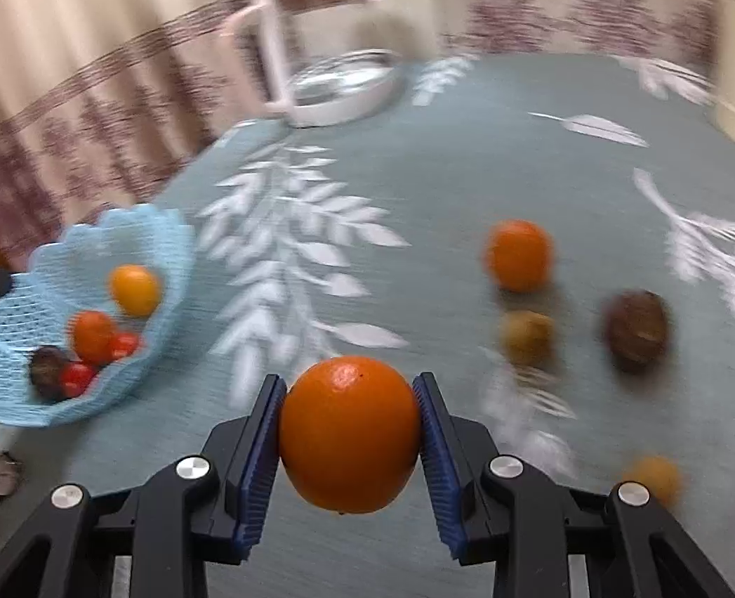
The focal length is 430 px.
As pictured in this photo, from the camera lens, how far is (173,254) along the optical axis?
0.311m

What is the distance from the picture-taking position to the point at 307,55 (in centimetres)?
66.3

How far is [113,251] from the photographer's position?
0.333 meters

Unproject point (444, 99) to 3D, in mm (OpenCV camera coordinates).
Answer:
(84, -213, 425)

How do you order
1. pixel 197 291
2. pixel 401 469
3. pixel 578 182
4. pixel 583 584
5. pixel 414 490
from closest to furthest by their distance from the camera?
pixel 401 469 → pixel 583 584 → pixel 414 490 → pixel 578 182 → pixel 197 291

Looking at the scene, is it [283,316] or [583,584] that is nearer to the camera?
[583,584]

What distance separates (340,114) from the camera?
17.86 inches

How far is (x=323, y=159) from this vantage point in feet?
1.298

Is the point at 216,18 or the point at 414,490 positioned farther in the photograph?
the point at 216,18

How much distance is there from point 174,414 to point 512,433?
18.9cm

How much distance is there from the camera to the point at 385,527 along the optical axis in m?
0.168

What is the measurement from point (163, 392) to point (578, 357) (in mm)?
243

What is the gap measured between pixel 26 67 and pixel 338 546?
1314 mm

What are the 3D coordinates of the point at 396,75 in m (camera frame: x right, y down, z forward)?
(0.037, -0.265, 0.467)

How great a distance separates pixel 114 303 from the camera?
32.3 cm

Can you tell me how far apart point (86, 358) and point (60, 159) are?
110.8 centimetres

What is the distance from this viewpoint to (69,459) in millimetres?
224

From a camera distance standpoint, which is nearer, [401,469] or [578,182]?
[401,469]

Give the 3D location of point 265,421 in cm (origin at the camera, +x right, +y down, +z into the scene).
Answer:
(-2.3, 2.8, 9.5)

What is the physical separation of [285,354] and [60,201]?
122.3cm

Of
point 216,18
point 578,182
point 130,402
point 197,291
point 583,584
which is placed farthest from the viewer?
point 216,18

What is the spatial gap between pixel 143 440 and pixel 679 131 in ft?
1.586

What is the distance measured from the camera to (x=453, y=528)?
6.9cm
